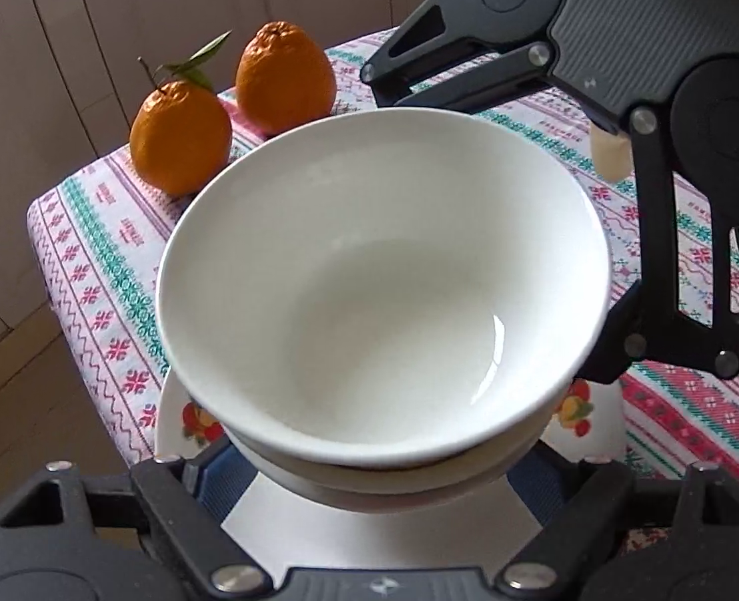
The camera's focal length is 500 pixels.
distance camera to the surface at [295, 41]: 331 millimeters
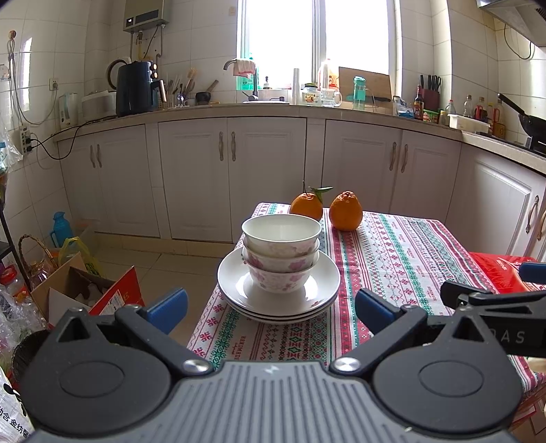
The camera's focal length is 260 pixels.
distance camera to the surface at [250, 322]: 340 millimeters
